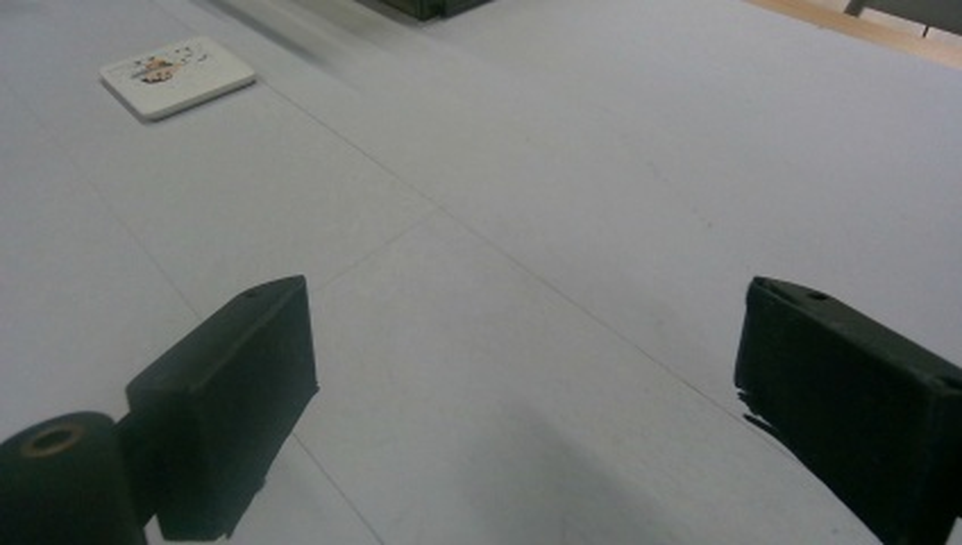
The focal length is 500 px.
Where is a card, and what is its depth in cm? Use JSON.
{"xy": [178, 76], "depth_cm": 24.4}
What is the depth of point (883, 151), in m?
0.234
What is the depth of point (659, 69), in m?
0.275
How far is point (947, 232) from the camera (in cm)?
20.0
